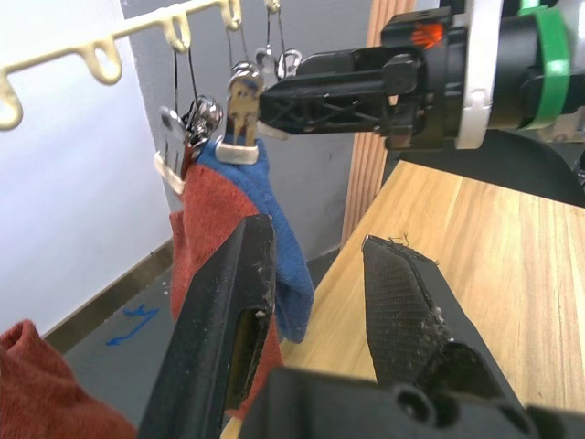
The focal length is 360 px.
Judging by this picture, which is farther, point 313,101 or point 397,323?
point 313,101

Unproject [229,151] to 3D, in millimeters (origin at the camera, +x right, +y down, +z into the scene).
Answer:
(-28, -31, 168)

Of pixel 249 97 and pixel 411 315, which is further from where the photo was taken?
pixel 249 97

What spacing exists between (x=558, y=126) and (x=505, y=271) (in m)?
0.226

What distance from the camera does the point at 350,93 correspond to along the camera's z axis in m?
0.156

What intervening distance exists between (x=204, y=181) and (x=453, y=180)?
0.382m

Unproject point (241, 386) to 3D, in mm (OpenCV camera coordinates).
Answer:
(-9, 32, 68)

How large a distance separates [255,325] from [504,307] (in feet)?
1.055

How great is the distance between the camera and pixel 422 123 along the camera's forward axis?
164 millimetres

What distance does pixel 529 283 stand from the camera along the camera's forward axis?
1.067 feet

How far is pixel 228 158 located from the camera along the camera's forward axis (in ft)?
0.555

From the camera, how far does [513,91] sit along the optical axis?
0.147 meters

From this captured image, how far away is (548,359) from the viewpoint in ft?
0.903

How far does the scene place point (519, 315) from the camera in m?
0.306

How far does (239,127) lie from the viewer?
6.60 inches

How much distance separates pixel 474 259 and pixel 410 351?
1.087 feet

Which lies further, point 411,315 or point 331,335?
point 331,335

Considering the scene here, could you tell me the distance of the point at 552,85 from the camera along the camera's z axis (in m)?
0.139

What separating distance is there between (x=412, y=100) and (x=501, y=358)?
9.29 inches

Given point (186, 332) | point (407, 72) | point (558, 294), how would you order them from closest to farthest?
point (186, 332)
point (407, 72)
point (558, 294)

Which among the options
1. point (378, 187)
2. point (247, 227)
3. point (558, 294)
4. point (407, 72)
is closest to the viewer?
point (247, 227)

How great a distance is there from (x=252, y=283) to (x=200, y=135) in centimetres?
11.5

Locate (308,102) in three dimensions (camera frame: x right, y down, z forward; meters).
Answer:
(0.008, -0.053, 0.165)
